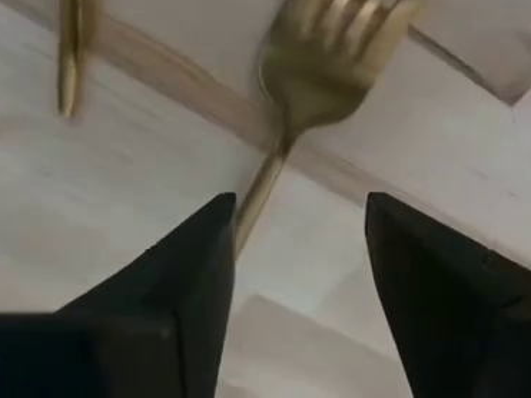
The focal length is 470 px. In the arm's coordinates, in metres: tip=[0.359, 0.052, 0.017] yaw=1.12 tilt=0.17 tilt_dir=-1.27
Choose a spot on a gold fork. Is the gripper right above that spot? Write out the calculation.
Gold fork: at (364, 19)
Going straight down, the gripper lands at: (314, 177)
Offset right in the picture ≈ 0.009 m
Offset up in the picture ≈ 0.042 m
Picture right, in the arm's axes = (cos(yaw), sin(yaw)) = (cos(1.12), sin(1.12)) = (0.436, 0.900)
Picture up, in the arm's axes = (-sin(yaw), cos(yaw)) = (-0.900, 0.436)
Move = offset right · picture right + offset up · picture up = 0.009 · (0.436, 0.900) + 0.042 · (-0.900, 0.436) = (-0.034, 0.026) m
Target = tip + move = (0.359, 0.052) + (-0.034, 0.026) = (0.325, 0.078) m
Distance to move = √((-0.034)² + 0.026²) = 0.043 m
Lined up (within 0.02 m)? 0.043 ≥ 0.02, so no
